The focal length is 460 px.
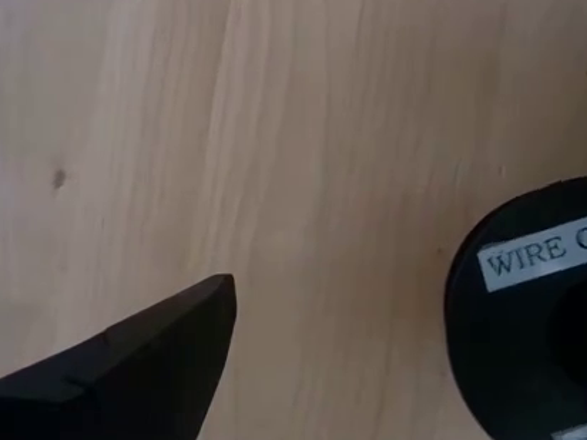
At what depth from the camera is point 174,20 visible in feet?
0.53

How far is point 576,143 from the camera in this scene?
0.396 feet

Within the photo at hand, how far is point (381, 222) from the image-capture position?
0.449 feet

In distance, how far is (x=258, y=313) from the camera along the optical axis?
14.7 centimetres

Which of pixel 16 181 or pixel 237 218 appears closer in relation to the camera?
pixel 237 218

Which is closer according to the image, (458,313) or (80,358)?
(80,358)

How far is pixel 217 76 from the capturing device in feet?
0.51

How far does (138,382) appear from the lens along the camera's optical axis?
0.07 m

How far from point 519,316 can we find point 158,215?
11.5cm

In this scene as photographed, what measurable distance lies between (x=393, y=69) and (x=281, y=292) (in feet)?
0.25

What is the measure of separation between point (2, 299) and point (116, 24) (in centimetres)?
10.3

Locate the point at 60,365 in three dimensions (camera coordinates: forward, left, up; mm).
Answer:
(70, 32, -21)

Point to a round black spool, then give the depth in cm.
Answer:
[570,228], 9.0 cm

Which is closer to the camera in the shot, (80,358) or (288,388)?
(80,358)

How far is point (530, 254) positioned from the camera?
0.09 m

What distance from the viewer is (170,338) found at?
0.264 ft

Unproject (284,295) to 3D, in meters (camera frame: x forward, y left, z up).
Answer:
(0.145, 0.002, -0.023)

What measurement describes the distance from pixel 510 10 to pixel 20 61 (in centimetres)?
16.7
